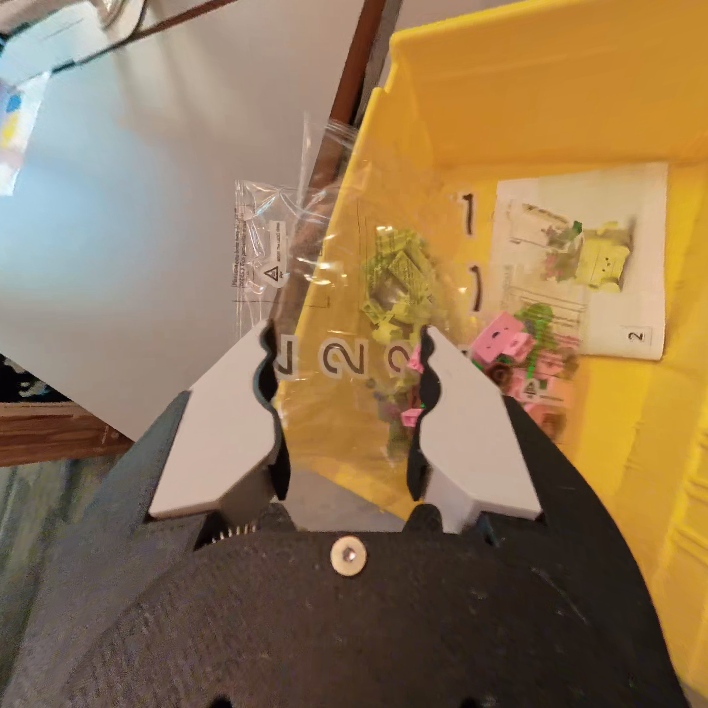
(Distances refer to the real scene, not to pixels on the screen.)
distance from pixel 212,274 to pixel 348,506 is roughly twenty-eight centimetres
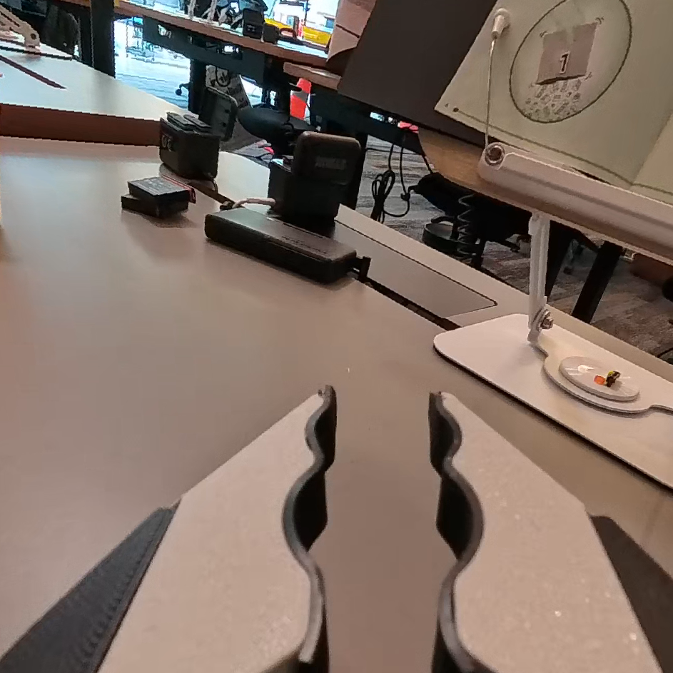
distance from pixel 254,340 to pixel 208,387 is roughly seven centimetres
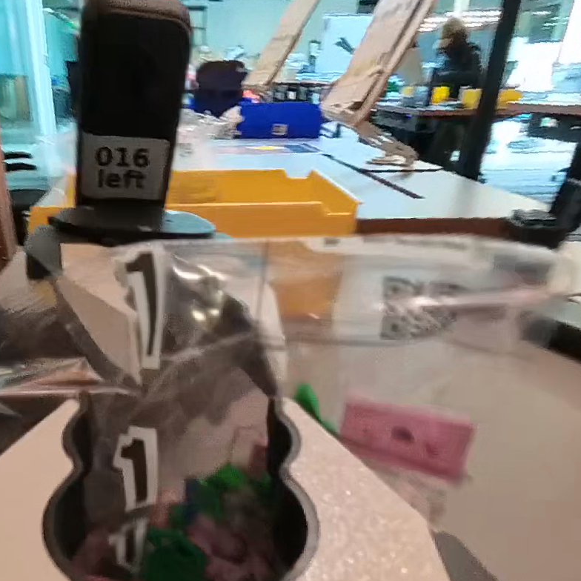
distance from pixel 197,129 to pixel 213,575 is roughly two hundred three centimetres
